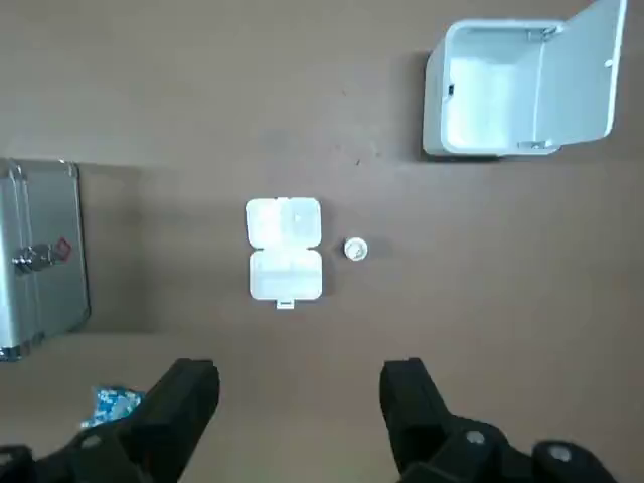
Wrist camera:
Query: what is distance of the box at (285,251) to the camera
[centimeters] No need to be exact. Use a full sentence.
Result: The distance from the camera to the box at (285,251) is 59 cm.
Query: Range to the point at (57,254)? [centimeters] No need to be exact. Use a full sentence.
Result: The point at (57,254) is at a depth of 54 cm.
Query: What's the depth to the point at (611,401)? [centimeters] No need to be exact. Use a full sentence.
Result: From the viewpoint of this photo, the point at (611,401) is 65 cm away.
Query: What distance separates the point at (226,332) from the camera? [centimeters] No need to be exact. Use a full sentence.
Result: The point at (226,332) appears at a camera distance of 63 cm.
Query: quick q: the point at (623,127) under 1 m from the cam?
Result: yes
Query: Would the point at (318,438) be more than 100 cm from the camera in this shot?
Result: no
